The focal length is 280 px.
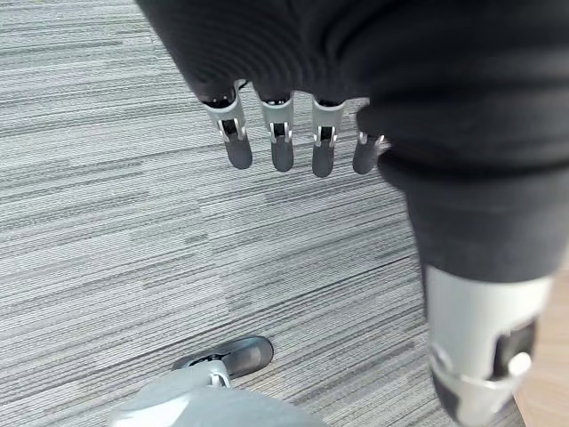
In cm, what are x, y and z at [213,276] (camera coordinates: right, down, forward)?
(-14.5, 8.8, 52.4)

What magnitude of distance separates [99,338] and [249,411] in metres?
0.422

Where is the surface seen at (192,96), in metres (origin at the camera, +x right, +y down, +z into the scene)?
(-0.215, -0.293, 0.612)

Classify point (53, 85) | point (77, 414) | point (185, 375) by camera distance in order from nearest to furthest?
1. point (185, 375)
2. point (77, 414)
3. point (53, 85)

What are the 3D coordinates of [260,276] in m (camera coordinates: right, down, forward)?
(-0.060, 0.092, 0.547)

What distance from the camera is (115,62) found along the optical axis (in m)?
0.587

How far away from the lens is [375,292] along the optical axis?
60.1 cm

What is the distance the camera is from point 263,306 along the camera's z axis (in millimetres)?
533

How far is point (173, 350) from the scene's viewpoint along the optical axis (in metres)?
0.479

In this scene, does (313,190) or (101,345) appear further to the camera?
(313,190)

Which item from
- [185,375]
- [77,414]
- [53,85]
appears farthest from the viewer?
[53,85]

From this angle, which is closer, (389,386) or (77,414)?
(77,414)

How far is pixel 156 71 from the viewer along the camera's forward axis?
1.988ft

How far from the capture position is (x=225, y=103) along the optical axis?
114 millimetres

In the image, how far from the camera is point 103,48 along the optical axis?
589mm

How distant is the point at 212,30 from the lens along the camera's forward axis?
64 mm

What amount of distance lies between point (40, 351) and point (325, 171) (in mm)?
534

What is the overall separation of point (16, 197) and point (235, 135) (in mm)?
561

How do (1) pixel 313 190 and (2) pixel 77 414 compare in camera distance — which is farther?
(1) pixel 313 190

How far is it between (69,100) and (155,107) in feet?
0.505

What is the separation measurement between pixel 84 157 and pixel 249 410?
566mm

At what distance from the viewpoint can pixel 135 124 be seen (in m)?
0.563

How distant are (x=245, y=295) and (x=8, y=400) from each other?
385 mm
